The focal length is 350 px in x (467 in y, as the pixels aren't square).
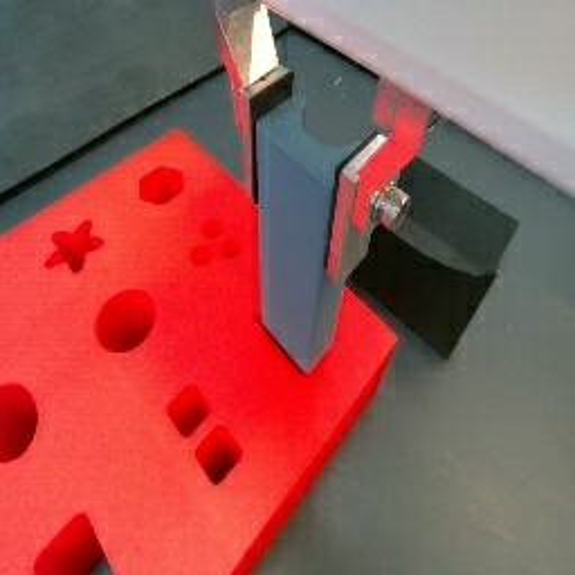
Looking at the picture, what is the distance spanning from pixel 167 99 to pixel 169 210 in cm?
20.8

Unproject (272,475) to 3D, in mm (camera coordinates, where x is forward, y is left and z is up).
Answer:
(169, 4, -67)

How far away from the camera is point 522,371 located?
0.833 feet

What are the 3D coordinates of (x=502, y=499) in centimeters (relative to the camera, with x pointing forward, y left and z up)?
(21.2, -13.4, -9.6)

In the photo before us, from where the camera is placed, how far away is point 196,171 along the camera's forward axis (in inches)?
10.82

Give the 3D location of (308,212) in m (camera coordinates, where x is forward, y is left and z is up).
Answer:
(0.123, -0.010, 0.020)

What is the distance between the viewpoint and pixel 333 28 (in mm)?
80

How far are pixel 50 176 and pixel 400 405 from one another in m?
0.354

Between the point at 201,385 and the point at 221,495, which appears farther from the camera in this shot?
the point at 201,385

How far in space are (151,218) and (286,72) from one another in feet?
0.510

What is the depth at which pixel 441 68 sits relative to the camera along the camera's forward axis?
0.219 feet

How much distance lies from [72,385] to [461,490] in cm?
23.0

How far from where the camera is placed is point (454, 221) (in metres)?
0.299

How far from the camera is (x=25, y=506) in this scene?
0.521 feet

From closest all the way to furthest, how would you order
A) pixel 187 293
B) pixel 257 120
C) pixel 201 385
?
pixel 257 120 → pixel 201 385 → pixel 187 293

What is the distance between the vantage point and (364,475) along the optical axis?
217 millimetres

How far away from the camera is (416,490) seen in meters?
0.213

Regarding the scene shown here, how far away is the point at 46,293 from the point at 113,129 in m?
0.211

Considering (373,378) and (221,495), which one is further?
(373,378)

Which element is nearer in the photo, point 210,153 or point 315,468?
point 315,468

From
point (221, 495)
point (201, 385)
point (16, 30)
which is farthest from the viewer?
point (16, 30)

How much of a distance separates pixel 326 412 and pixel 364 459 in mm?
56

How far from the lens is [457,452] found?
0.737 ft
